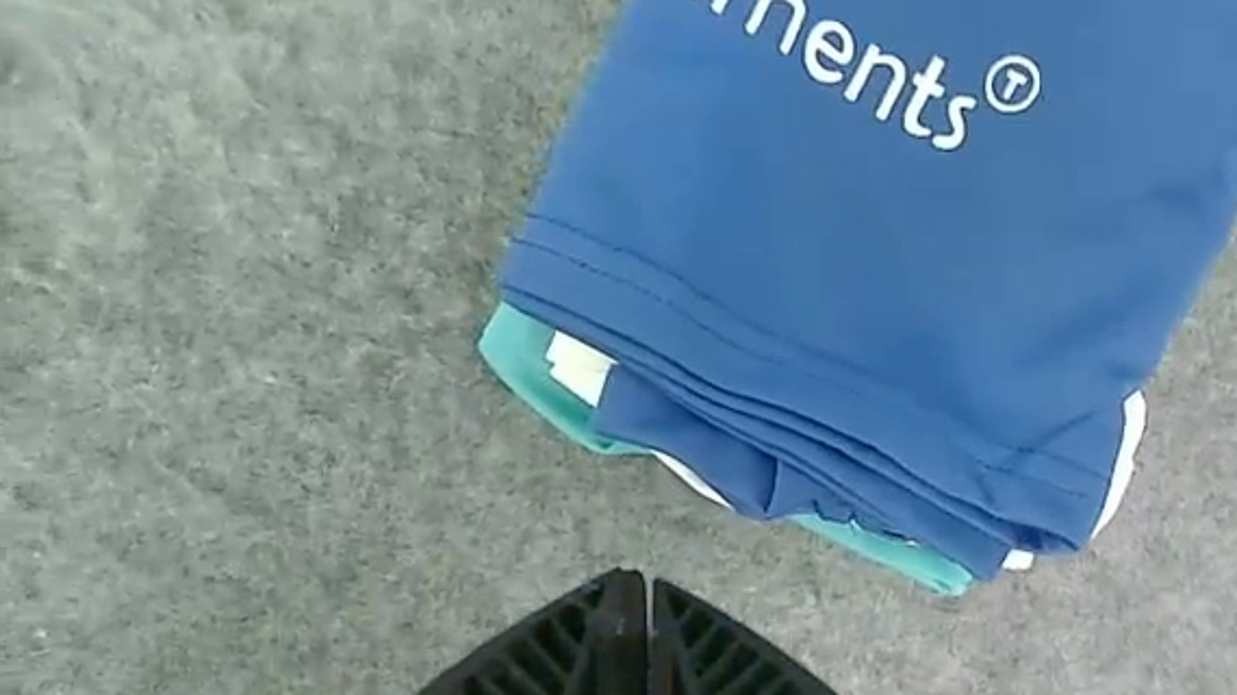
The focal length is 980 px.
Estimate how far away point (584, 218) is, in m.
0.21
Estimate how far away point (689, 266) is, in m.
0.22
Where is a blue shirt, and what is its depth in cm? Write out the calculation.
Location: (934, 270)
Edge pixels: (619, 19), (1187, 309)
Size in pixels = sqrt((1187 - 619)**2 + (309 - 19)**2) = 638 px
Real size ~ 14.5 cm
Depth = focal length * real size / size in pixels = 980 * 14.5 / 638 = 22.3 cm
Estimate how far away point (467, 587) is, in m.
0.27
